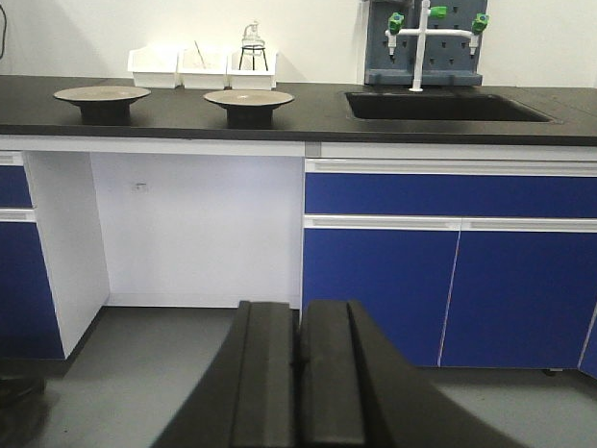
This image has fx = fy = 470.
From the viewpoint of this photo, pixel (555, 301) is 128 cm away.
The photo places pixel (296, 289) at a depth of 169 cm.
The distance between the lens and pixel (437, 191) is 115 cm.
